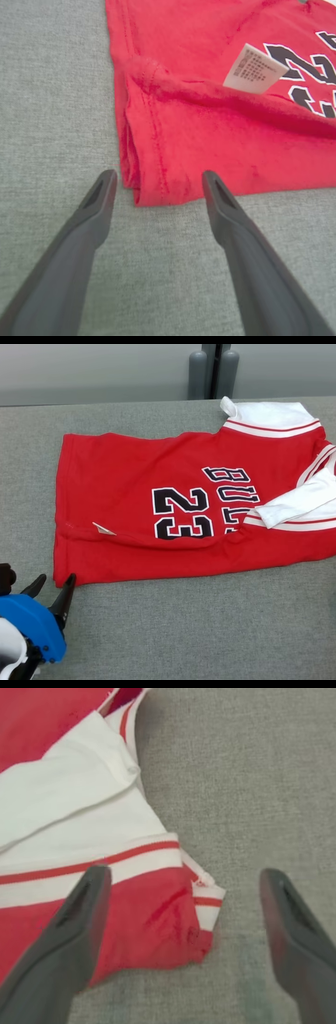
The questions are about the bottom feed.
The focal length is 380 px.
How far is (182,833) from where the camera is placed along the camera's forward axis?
18.1cm

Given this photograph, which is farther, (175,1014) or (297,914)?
(175,1014)

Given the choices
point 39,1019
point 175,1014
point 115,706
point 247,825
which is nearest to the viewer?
point 39,1019

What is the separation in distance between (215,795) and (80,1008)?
0.114m

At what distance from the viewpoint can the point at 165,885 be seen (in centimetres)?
14.5

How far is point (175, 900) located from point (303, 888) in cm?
6.0

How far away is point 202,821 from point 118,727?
6.1cm

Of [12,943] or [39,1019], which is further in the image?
[12,943]

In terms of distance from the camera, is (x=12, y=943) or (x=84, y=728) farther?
(x=84, y=728)

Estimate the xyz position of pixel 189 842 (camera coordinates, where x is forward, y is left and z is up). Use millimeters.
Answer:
(178, -10, 7)

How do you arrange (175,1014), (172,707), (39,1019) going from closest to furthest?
(39,1019)
(175,1014)
(172,707)

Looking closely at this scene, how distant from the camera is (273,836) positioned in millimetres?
175

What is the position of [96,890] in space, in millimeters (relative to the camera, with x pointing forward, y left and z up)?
(95, 18, -8)

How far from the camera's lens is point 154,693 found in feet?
0.765

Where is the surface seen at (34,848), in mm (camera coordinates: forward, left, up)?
(169, 58, 3)

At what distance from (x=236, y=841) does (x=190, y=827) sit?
0.89 inches

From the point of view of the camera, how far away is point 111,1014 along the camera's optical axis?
0.488 ft

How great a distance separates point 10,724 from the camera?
0.217m

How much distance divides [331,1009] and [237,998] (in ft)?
0.276

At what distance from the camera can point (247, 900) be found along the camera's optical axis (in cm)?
16.2

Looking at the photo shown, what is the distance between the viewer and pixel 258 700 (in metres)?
0.219

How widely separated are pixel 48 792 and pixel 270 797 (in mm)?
105

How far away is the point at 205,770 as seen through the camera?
198 mm
